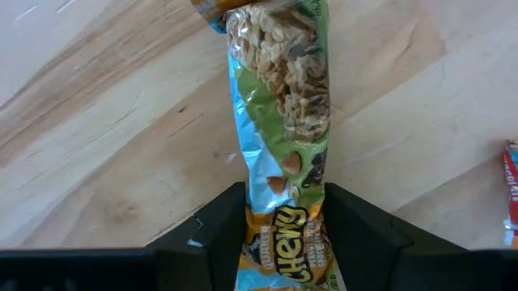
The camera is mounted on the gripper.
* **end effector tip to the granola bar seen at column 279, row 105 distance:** 4.3 centimeters
